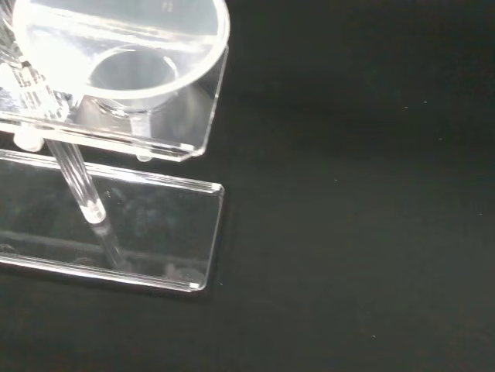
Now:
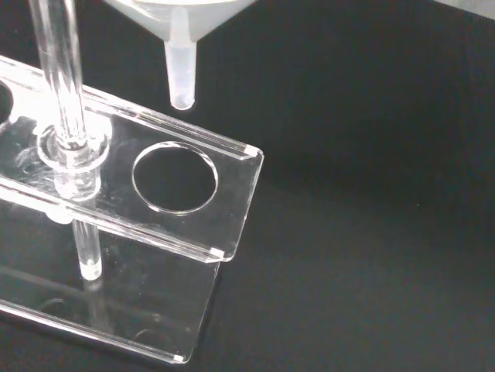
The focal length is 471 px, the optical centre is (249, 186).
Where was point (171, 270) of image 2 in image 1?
[175, 207]
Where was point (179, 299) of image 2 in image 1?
[185, 236]
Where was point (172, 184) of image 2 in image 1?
hidden
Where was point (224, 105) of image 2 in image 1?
hidden
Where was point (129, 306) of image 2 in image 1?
[133, 246]
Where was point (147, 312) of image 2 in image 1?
[152, 251]
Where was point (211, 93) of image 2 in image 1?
hidden
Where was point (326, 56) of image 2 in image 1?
out of view
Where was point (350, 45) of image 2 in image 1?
out of view
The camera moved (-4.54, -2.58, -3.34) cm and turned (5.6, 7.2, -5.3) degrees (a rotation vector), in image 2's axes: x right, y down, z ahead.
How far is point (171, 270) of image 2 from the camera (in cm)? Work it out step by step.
Match in image 1: (175, 207)
Lens distortion: small
With the camera's turn undone = (175, 207) rotated by (-5.6, -7.2, 5.3) degrees = (108, 245)
Disparity in x = 108 − 171 = -63 px
Pixels from centre = 108 − 249 = -141 px
Depth = (focal length × move right − pixels from centre × move ahead) ÷ disparity = (471 × (-4.54) − (-141) × (-3.34)) ÷ (-63) = (-2138.34 − 470.94) ÷ (-63) = -2609.28 ÷ (-63) = 41.4 cm
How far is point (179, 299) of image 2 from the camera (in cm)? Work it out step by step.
Match in image 1: (185, 236)
Lens distortion: small
With the camera's turn undone = (185, 236) rotated by (-5.6, -7.2, 5.3) degrees = (115, 276)
Disparity in x = 115 − 179 = -64 px
Pixels from centre = 115 − 249 = -134 px
Depth = (focal length × move right − pixels from centre × move ahead) ÷ disparity = (471 × (-4.54) − (-134) × (-3.34)) ÷ (-64) = (-2138.34 − 447.56) ÷ (-64) = -2585.9 ÷ (-64) = 40.4 cm
